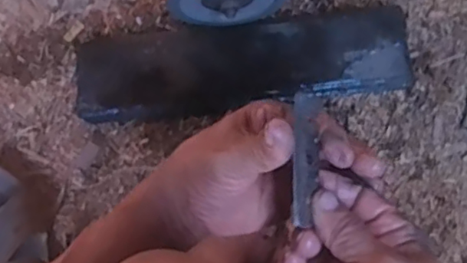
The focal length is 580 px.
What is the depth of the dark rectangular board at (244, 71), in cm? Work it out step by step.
Edges: (76, 82), (407, 49)
Physical span ≈ 38.9 cm
Span in the image = √((407 − 76)² + (82 − 49)²) = 333 px
Depth = focal length × physical span / span in the image = 580 × 38.9 / 333 = 67.8 cm
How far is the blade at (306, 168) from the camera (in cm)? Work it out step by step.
Edges: (307, 91), (302, 229)
Physical span ≈ 8.7 cm
Span in the image = √((307 − 302)² + (229 − 91)²) = 138 px
Depth = focal length × physical span / span in the image = 580 × 8.7 / 138 = 36.6 cm
